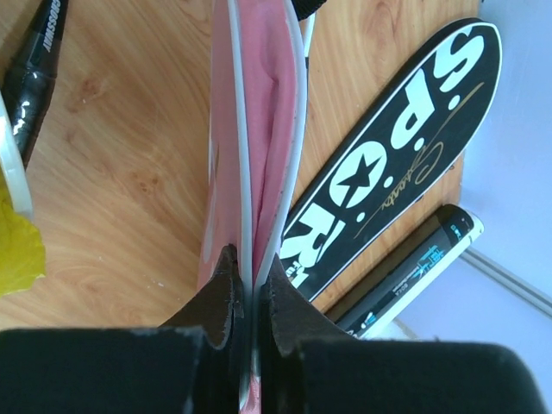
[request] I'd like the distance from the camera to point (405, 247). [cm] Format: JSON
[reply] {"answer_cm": 69}
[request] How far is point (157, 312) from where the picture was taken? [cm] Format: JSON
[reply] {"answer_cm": 40}
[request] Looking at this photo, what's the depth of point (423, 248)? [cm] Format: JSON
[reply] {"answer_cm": 68}
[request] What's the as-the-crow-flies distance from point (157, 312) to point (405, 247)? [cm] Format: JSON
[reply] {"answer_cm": 47}
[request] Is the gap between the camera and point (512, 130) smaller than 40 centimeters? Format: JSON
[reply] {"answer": false}
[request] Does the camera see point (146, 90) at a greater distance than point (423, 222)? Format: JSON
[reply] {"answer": false}
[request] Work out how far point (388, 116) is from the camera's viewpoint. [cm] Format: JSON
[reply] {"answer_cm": 44}
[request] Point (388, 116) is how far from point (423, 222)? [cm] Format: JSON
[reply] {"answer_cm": 34}
